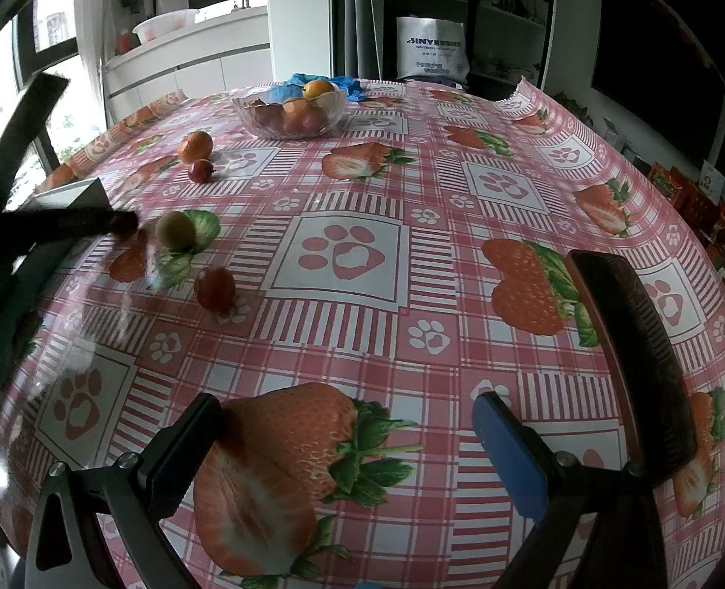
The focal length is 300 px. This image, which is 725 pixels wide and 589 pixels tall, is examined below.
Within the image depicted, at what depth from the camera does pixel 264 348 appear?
129mm

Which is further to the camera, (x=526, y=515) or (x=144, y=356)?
(x=144, y=356)

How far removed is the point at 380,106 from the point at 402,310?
0.381 metres

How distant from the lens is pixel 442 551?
0.248 ft

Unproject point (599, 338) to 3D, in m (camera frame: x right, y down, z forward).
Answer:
(0.144, 0.024, 0.136)

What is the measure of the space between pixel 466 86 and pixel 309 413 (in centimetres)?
150.4

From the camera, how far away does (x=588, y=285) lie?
151 millimetres

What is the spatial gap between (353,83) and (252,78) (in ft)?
3.559

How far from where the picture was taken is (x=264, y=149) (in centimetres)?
27.6

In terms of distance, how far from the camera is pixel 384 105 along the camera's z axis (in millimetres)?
390

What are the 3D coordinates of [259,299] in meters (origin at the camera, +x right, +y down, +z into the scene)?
(-0.053, 0.002, 0.147)

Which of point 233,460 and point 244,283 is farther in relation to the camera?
point 244,283

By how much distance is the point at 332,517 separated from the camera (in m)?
0.084

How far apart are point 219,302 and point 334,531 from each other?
114 millimetres

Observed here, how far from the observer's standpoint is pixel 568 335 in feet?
0.454

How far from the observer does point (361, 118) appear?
341 millimetres

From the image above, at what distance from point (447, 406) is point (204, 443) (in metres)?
0.096

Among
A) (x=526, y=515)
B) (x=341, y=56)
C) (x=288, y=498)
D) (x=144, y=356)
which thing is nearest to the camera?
(x=526, y=515)

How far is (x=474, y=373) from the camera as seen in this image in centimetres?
12.4

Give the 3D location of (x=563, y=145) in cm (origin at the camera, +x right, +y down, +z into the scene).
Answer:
(28.8, -21.5, 31.3)

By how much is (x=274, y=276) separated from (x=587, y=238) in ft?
0.824

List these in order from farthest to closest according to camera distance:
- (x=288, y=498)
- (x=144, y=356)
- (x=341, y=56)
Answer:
1. (x=341, y=56)
2. (x=144, y=356)
3. (x=288, y=498)

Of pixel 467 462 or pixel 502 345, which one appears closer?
pixel 467 462
